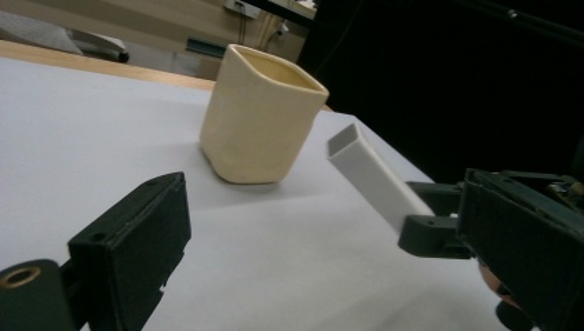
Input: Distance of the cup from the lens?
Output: The picture puts the cup at a depth of 9.3 inches.
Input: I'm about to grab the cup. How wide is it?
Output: To grasp the cup, the gripper must open about 3.8 inches.
